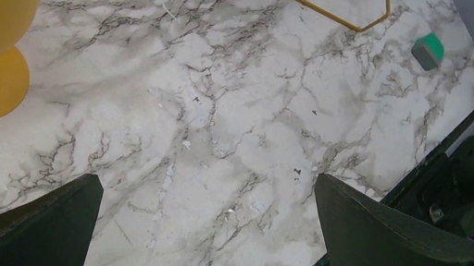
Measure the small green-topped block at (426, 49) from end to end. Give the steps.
Actual span: about 5.0 cm
Opposite edges: (420, 39), (438, 66)
Span in the image = sqrt((438 - 420)^2 + (66 - 39)^2) = 32 px
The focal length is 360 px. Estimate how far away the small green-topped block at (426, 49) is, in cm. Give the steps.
Depth = focal length * actual span / span in the image = 360 * 5.0 / 32 = 56.2 cm
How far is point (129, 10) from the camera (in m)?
0.344
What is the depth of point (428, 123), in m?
0.541
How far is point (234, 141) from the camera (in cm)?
36.9
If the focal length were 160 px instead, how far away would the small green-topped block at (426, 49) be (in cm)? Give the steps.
Depth = focal length * actual span / span in the image = 160 * 5.0 / 32 = 25.0 cm
